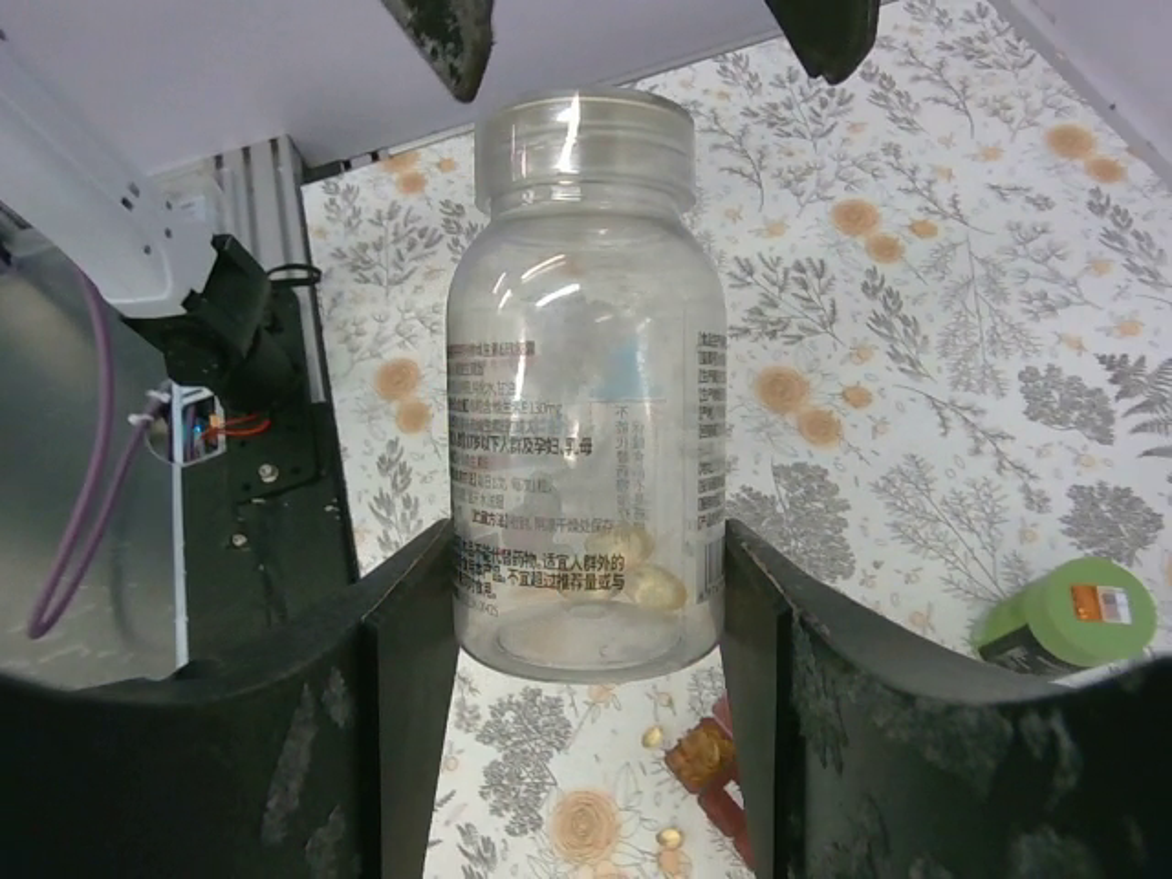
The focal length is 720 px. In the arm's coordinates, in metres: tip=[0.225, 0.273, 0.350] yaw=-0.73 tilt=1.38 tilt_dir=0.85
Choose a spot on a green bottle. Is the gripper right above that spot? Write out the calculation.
Green bottle: at (1081, 618)
Spot straight below the gripper: (584, 540)
Offset right in the image: about 0.217 m
Offset up in the image: about 0.038 m, ignoring height (the point only appears below the landing spot because of the viewpoint)
Image right, in the arm's axes = (cos(yaw), sin(yaw)) = (cos(-0.73), sin(-0.73)) = (0.745, -0.667)
Image up, in the arm's axes = (-sin(yaw), cos(yaw)) = (0.667, 0.745)
Move = offset right * image right + offset up * image up = 0.217 * (0.745, -0.667) + 0.038 * (0.667, 0.745) = (0.187, -0.116) m
Target = tip + move = (0.225, 0.273) + (0.187, -0.116) = (0.412, 0.157) m
Length of the move = sqrt(0.187^2 + (-0.116)^2) = 0.220 m
Lined up (within 0.02 m)? 0.220 >= 0.02, so no
